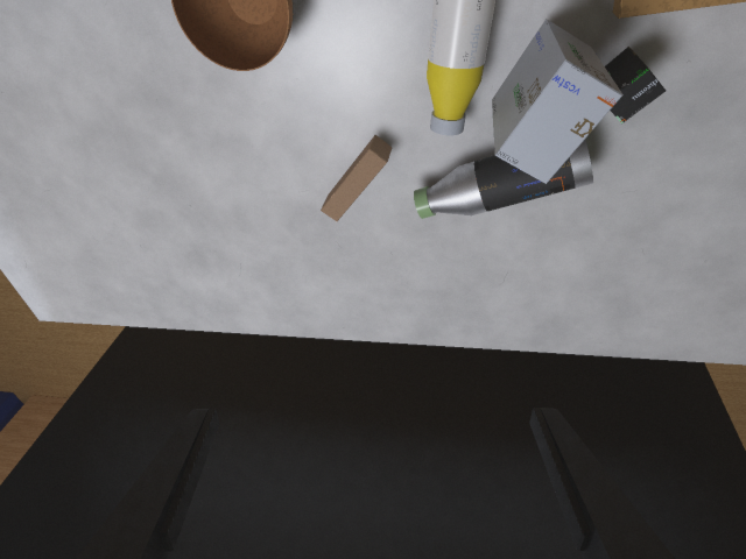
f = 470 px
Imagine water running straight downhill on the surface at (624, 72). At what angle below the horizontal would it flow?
90°

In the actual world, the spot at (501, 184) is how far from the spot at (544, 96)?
12.1 cm

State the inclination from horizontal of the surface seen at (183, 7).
80°

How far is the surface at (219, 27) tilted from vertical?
36°

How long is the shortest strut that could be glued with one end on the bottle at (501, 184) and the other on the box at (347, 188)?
4.1 cm

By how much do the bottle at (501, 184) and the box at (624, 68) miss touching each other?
2.7 cm

